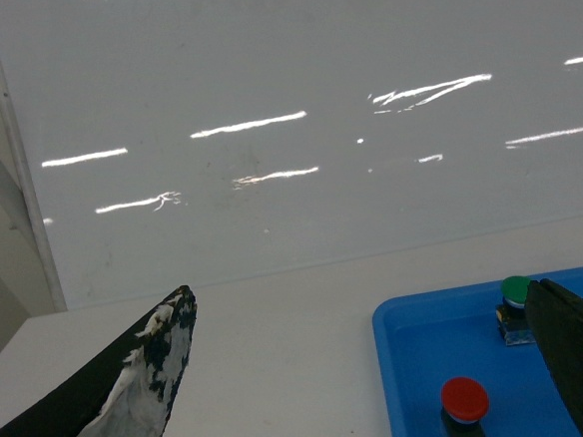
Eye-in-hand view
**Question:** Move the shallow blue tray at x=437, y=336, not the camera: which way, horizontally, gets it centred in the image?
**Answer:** left

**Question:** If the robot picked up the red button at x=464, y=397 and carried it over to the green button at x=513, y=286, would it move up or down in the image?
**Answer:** up

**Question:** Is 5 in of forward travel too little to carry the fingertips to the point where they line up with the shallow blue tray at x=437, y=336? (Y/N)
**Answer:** Y

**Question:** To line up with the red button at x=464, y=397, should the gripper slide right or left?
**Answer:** right

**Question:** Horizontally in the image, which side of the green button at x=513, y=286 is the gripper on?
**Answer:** left

